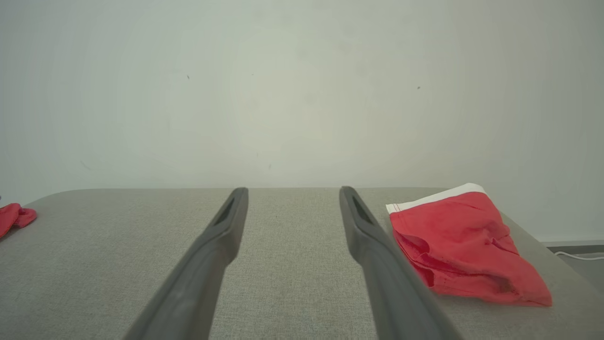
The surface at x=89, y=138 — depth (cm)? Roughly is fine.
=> 62
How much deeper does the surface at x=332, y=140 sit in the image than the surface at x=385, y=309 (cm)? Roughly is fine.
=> 53
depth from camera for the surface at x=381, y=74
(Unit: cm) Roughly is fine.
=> 52
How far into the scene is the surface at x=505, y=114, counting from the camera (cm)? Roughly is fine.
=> 54
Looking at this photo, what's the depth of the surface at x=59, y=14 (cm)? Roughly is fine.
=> 50
